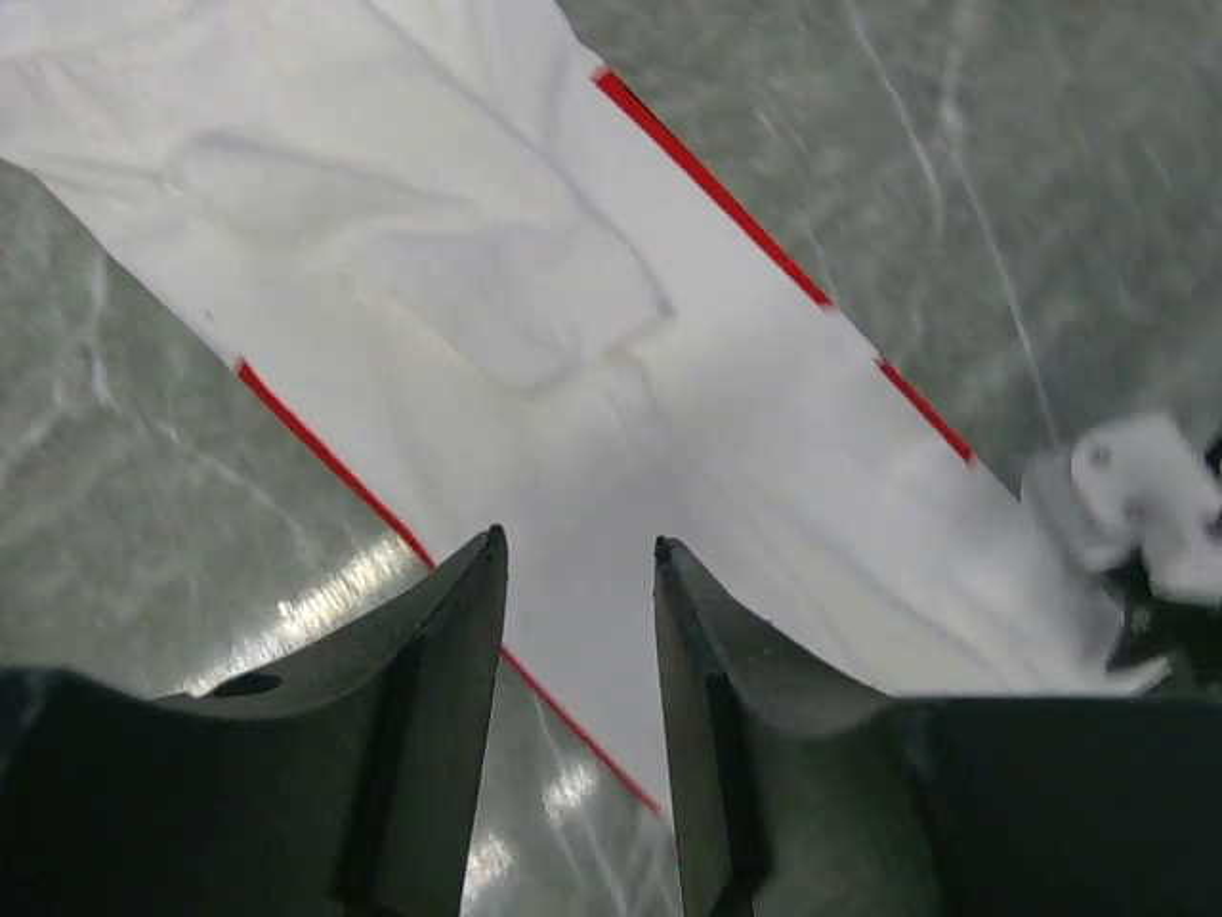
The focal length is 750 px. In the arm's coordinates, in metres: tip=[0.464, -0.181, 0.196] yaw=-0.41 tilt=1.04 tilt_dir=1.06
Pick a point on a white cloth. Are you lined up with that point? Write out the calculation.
White cloth: pixel (392, 201)
Where the gripper would land, going straight down: (525, 563)
Gap right in the picture ≈ -0.064 m
Gap up in the picture ≈ 0.160 m
Picture right, in the arm's axes = (cos(yaw), sin(yaw)) = (cos(-0.41), sin(-0.41)) = (0.917, -0.399)
Picture up, in the arm's axes = (-sin(yaw), cos(yaw)) = (0.399, 0.917)
Move = gap right × picture right + gap up × picture up = -0.064 × (0.917, -0.399) + 0.160 × (0.399, 0.917) = (0.005, 0.172) m
Goal = tip + move = (0.464, -0.181) + (0.005, 0.172) = (0.469, -0.009) m
Distance to move = √(0.005² + 0.172²) = 0.172 m
Lined up (within 0.02 m)? 0.172 ≥ 0.02, so no
